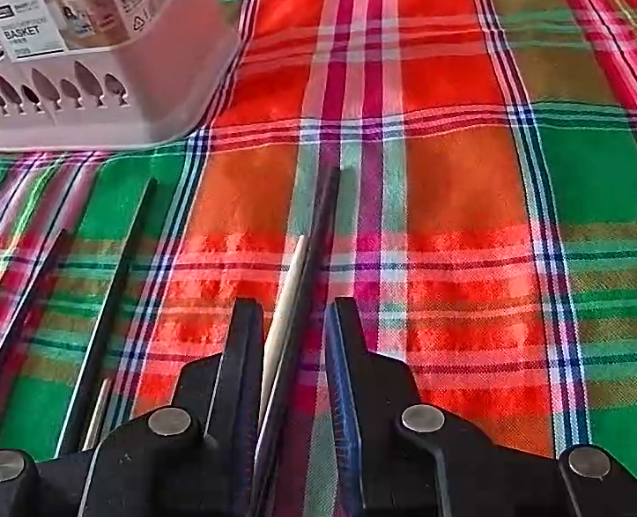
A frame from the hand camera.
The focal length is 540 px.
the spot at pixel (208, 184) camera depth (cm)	21.6
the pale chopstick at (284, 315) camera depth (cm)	17.2
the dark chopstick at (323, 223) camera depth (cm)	19.2
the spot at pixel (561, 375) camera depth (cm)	14.3
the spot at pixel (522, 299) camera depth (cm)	15.9
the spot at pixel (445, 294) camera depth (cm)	16.6
